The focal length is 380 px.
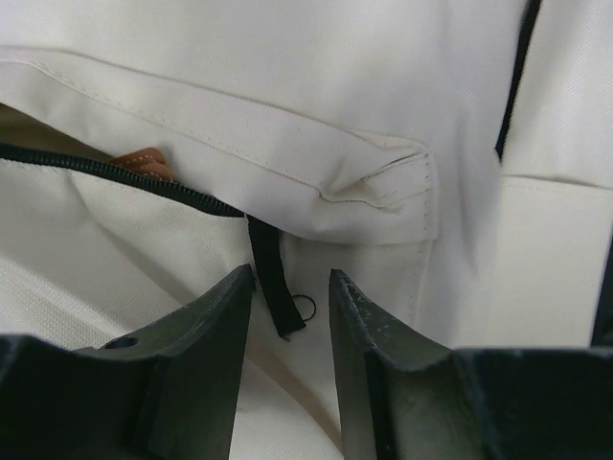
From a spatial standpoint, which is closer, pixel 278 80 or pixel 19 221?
pixel 19 221

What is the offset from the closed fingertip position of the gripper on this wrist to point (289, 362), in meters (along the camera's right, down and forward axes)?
(0.000, 0.036, 0.005)

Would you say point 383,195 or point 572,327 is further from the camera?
point 572,327

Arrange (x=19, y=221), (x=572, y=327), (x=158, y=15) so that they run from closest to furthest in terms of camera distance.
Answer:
(x=19, y=221) < (x=158, y=15) < (x=572, y=327)

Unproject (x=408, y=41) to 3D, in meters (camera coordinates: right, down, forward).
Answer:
(0.038, -0.069, 0.135)

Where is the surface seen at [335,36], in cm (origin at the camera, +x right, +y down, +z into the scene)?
(1.1, -7.2, 13.8)

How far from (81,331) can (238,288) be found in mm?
52

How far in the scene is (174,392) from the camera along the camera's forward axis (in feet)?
0.209

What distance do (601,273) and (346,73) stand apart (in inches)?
5.42

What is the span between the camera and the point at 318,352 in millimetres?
154

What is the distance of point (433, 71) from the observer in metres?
0.136

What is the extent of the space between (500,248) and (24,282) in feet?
0.561

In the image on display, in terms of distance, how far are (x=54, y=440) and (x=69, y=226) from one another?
0.356ft

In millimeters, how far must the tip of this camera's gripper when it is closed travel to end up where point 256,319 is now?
22

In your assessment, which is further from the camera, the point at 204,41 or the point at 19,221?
the point at 204,41

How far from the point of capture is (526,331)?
0.161m

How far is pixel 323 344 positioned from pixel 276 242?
0.048 metres

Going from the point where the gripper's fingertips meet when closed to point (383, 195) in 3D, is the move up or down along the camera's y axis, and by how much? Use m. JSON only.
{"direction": "up", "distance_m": 0.031}

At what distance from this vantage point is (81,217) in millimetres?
133

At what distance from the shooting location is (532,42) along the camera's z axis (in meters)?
0.136

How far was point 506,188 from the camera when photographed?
149 millimetres

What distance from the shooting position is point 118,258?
13.4cm

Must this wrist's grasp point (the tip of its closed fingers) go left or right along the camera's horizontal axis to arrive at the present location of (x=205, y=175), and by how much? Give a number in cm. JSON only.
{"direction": "left", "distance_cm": 3.2}

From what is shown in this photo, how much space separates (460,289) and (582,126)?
0.273 feet

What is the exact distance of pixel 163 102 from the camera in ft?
0.481

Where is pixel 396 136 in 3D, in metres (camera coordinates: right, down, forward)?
(0.034, -0.036, 0.141)

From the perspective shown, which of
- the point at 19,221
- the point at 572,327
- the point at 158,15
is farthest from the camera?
the point at 572,327
